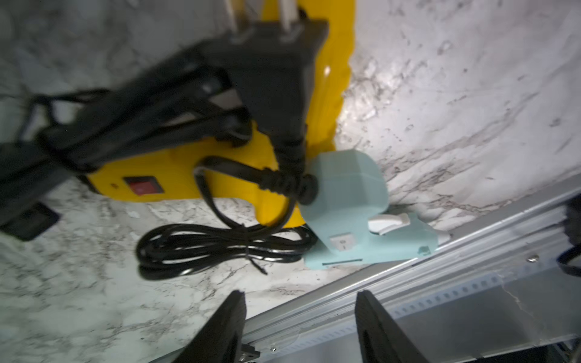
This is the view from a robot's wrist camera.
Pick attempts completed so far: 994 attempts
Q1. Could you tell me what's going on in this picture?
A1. A gripper is over a marble-patterned surface holding a yellow item with a red switch, a pale mint gadget, and black cords and a plug, beside a metal rail.

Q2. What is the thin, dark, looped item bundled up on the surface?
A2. A coiled black cable

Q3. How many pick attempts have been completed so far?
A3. So far, 994 pick attempts have been completed.

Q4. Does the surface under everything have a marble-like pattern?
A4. Yes, it is pale with grey, marble-like veins.

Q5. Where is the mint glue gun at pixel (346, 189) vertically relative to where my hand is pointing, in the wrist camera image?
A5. 5.5cm up.

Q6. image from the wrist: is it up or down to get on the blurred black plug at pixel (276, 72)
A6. Up.

